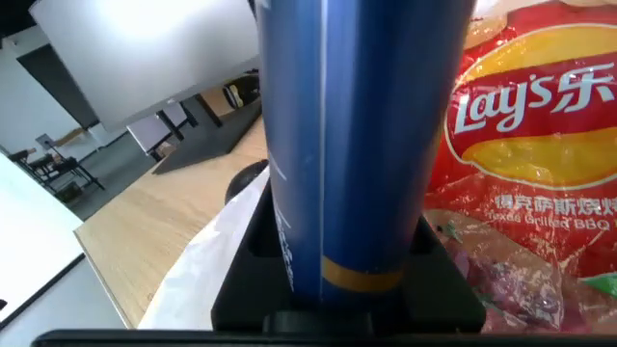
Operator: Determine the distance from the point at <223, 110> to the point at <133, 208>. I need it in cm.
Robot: ~31.3 cm
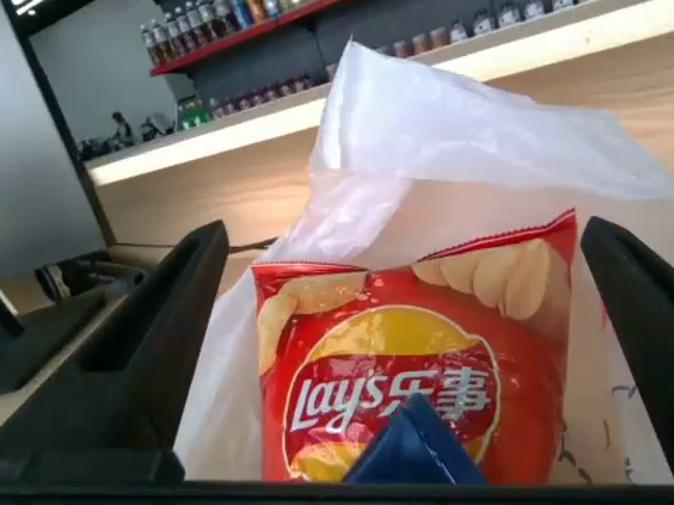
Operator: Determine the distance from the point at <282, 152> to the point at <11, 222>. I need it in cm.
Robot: ~26.6 cm
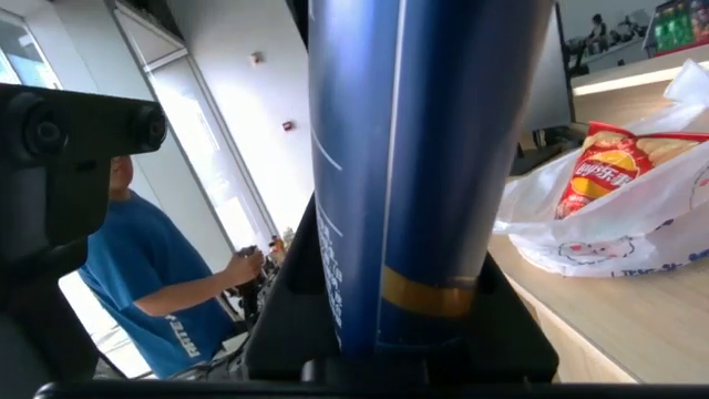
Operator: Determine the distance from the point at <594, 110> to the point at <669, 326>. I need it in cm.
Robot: ~76.7 cm
